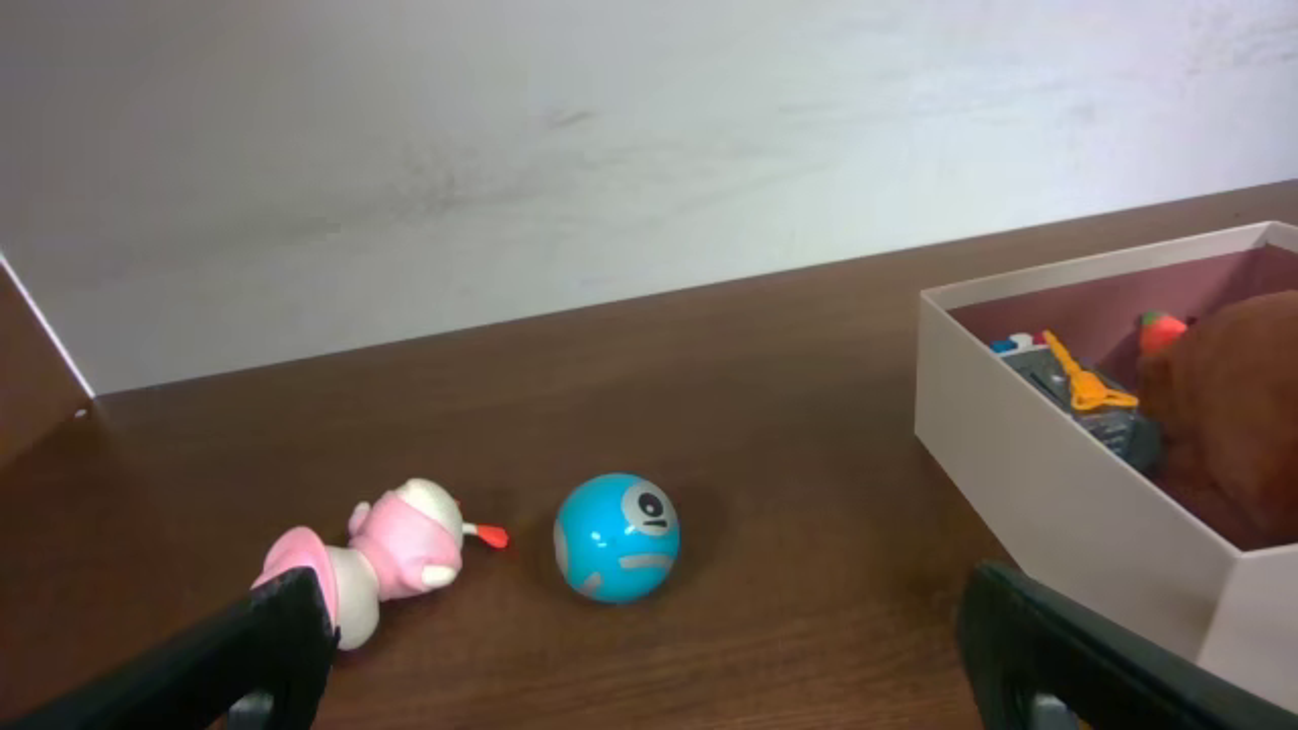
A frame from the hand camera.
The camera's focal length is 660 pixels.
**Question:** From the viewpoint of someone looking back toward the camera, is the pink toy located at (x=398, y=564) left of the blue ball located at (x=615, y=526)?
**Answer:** no

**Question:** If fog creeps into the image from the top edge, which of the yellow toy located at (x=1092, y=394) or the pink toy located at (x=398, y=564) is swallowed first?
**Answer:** the yellow toy

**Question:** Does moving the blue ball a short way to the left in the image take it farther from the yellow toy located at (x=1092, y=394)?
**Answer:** yes

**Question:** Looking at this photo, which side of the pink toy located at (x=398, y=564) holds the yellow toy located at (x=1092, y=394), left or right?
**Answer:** right

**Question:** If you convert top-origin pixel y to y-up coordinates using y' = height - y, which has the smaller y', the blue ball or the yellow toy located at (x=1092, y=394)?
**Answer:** the blue ball

